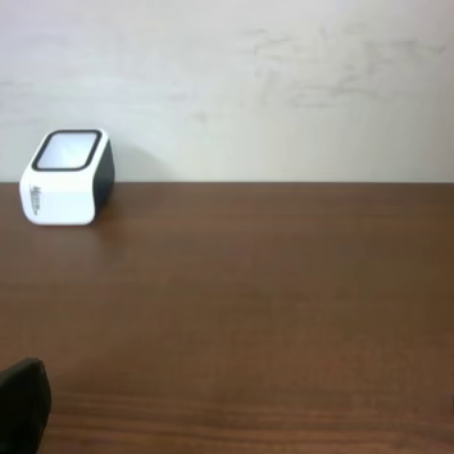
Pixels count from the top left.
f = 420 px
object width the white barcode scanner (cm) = 11.2
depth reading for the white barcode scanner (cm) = 49.5
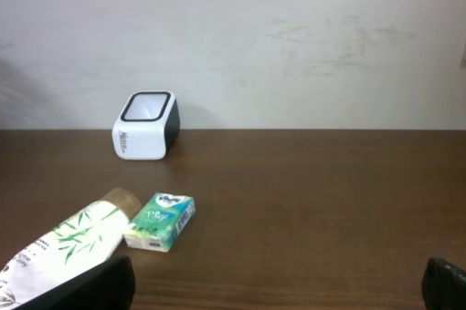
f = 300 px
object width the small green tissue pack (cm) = 5.4
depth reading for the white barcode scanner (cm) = 49.3
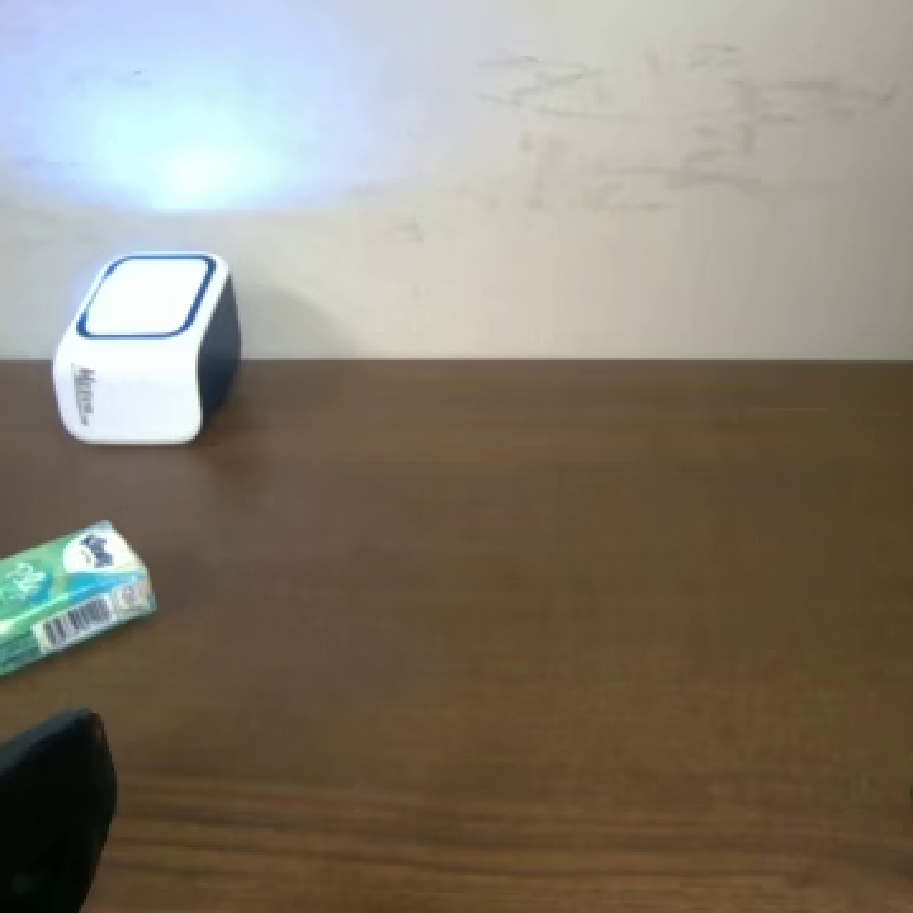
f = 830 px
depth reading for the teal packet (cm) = 34.3
